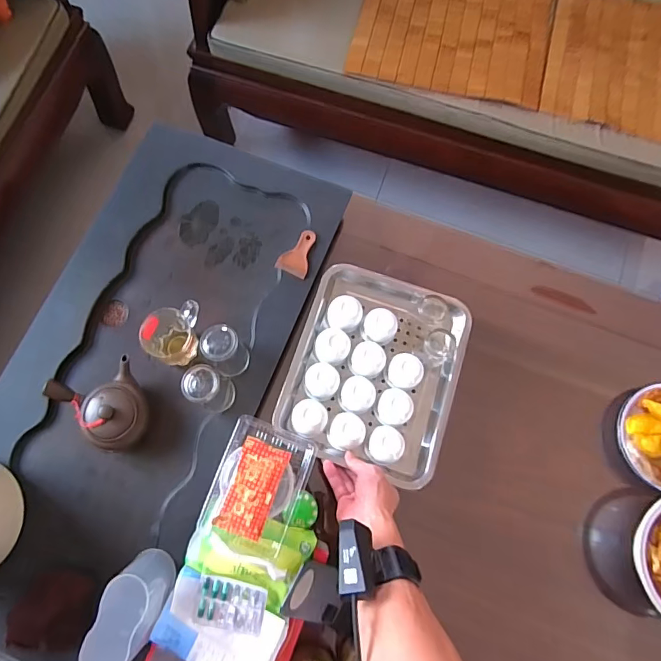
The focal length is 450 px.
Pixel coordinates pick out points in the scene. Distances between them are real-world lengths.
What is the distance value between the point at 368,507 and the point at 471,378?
355 millimetres

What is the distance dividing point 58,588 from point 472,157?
1.138 metres

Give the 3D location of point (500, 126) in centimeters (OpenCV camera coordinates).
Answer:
(34.2, -42.5, 100.0)

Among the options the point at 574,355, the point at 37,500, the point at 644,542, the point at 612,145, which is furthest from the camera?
the point at 612,145

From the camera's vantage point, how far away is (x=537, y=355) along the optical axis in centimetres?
76.3

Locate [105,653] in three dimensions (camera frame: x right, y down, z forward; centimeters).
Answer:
(-23.6, 33.7, 43.2)

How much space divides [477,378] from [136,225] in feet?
2.010

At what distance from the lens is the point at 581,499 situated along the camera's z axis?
0.721 m

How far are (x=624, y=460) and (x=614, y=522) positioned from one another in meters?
0.100

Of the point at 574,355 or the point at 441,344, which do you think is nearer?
the point at 441,344

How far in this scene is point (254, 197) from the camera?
718 mm

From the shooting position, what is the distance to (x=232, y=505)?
480mm

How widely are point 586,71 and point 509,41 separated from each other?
0.168 meters

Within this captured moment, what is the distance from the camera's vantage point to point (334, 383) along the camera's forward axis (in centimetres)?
63.7

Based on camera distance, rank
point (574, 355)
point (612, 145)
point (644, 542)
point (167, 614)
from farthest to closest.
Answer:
point (612, 145) → point (574, 355) → point (644, 542) → point (167, 614)

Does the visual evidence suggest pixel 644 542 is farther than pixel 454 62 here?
No

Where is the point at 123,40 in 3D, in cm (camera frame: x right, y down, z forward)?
(-91.2, -126.8, 186.5)

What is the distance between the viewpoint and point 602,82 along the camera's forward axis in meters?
1.014

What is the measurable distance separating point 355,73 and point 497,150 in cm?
36.1

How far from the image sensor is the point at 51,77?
930mm

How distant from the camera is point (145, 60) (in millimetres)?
1966

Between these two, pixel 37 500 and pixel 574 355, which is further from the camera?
pixel 574 355

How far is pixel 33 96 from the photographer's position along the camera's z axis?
2.973ft
